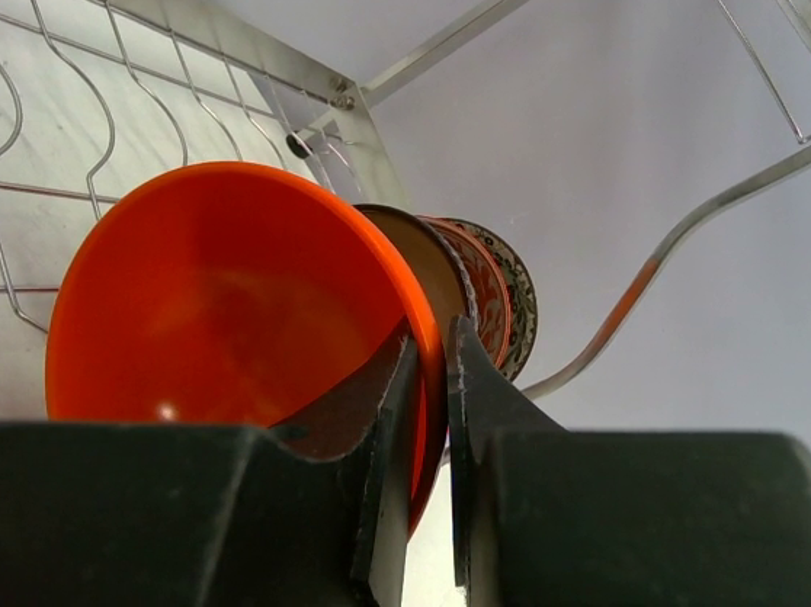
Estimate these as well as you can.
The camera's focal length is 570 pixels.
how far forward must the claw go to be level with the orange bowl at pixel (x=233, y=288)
About 0.9 in
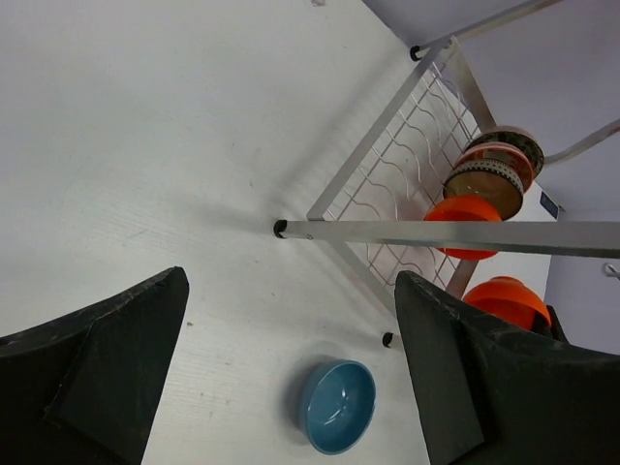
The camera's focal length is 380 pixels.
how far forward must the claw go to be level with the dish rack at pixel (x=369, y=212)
About 10.5 in
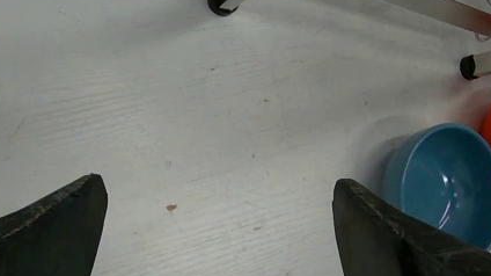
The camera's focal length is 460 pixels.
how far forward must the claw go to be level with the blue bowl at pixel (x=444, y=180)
About 5.7 in
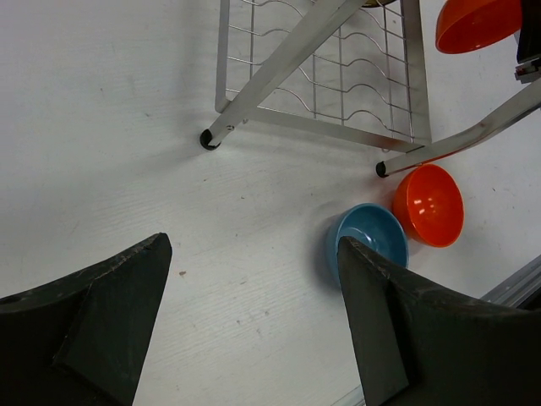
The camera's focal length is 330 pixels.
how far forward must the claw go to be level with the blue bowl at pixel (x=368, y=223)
About 6.9 in
